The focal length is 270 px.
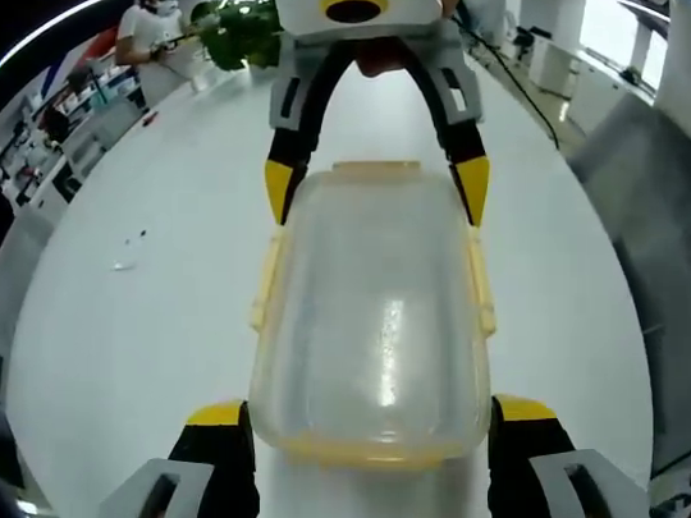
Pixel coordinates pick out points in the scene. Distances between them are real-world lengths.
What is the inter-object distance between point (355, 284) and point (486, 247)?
0.492ft

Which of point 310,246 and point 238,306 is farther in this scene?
point 238,306

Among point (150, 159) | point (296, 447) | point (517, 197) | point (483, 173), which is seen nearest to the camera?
point (296, 447)

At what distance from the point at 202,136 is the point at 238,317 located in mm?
407

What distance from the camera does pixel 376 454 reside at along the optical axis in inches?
3.31

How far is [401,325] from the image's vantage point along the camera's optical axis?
0.118 m

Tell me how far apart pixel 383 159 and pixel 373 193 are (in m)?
0.162

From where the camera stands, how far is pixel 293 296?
5.26 inches

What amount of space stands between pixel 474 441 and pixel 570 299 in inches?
7.06

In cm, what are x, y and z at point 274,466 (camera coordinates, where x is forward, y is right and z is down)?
(14.2, -5.3, 14.0)

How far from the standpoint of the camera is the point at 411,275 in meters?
0.132

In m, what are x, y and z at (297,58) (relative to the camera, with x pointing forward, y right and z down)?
(0.131, -0.032, -0.123)

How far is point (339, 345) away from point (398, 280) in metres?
0.043

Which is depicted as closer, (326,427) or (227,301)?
(326,427)

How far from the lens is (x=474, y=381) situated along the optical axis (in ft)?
0.314

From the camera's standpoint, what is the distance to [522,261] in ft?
0.676

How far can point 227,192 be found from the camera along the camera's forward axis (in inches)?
12.15

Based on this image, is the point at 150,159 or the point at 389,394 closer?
the point at 389,394

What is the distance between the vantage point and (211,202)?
0.992 feet

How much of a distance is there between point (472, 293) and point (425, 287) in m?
0.024

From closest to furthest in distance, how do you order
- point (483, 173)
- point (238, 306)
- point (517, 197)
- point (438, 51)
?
point (438, 51) → point (483, 173) → point (238, 306) → point (517, 197)

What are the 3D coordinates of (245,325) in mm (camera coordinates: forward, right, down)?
(206, -83, 53)

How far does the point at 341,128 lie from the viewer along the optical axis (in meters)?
0.359
